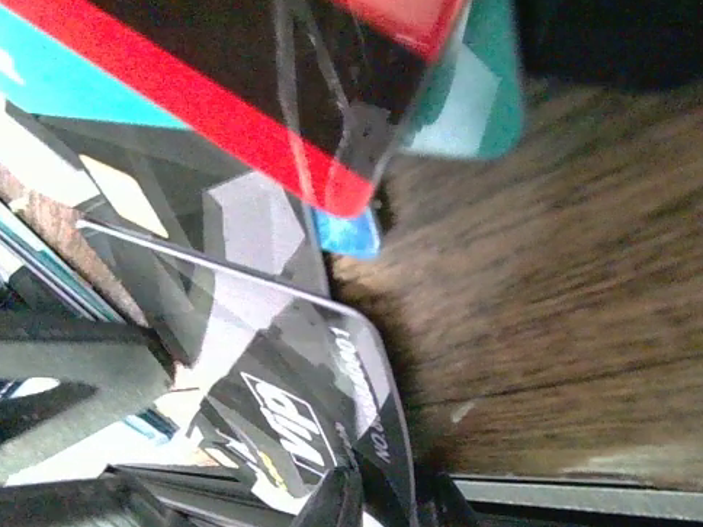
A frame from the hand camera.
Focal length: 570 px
> At what distance from the camera does point (387, 453) appear? A rough figure will do.
8 cm
> Q: distance between point (387, 453) and point (215, 211)? A rough figure will do.
4 cm
> What is the depth value of point (201, 250)? A rough figure will do.
6 cm
> Please tell me the depth of point (215, 211) as seen from the camera. A rough figure will do.
6 cm
> Can you tell me which is farther away, point (0, 174) or point (35, 298)?
Point (35, 298)
> depth check: point (597, 170) vs point (201, 307), which is farther
Point (201, 307)
> need distance point (0, 174) to point (201, 250)
A rough figure will do.
4 cm
